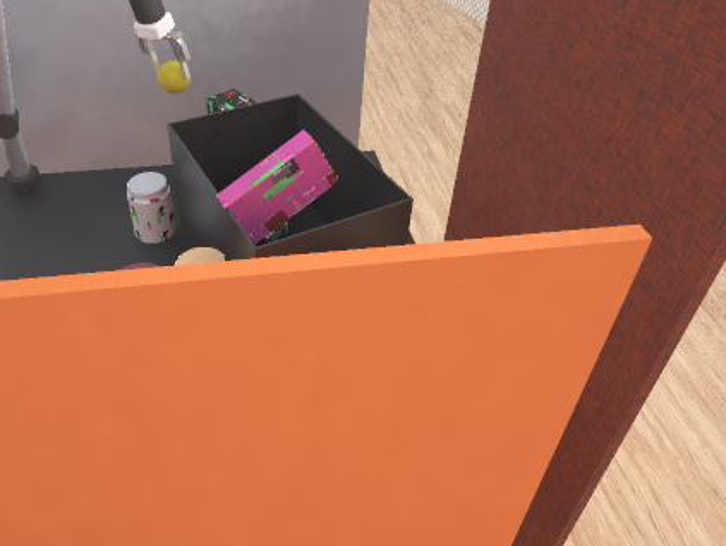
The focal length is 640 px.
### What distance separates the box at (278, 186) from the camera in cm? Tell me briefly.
Looks like 93.5 centimeters.

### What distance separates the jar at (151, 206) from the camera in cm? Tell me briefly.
Looks like 111.2 centimeters.

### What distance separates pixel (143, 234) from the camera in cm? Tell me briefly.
Looks like 115.4 centimeters.

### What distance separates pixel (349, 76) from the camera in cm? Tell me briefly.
Looks like 153.5 centimeters.

